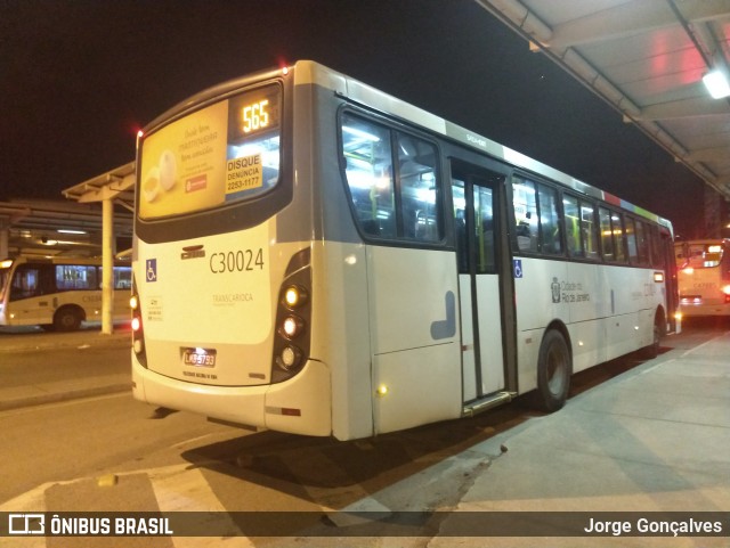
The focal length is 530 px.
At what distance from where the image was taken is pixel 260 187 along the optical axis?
4215mm

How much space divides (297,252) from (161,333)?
6.15 ft

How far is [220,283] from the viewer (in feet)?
14.4

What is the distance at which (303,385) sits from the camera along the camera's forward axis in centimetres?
378

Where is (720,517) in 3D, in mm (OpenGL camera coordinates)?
(2496, -1715, -3756)

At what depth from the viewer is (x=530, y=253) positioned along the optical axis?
677 centimetres

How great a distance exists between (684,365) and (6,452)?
10.8 meters

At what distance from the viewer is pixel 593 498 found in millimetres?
4148

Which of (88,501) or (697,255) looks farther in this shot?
(697,255)

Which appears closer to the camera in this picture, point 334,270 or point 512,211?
point 334,270

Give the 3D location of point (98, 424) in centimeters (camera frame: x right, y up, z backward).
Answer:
(-348, -197, -699)

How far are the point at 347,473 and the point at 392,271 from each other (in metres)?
2.06

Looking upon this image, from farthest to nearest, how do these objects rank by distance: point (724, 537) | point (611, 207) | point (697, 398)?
point (611, 207), point (697, 398), point (724, 537)

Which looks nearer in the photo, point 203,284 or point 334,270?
point 334,270

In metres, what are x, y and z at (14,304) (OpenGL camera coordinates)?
(-13.40, -1.18, -20.42)

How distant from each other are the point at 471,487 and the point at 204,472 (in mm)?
2456

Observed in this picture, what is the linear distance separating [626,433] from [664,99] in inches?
413

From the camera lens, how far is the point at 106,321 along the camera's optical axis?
18.4m

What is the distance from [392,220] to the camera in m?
4.48

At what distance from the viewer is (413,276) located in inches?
180

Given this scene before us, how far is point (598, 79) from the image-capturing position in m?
11.7

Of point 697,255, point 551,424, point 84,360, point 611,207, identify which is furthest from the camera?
point 697,255

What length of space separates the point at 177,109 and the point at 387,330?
2903 mm
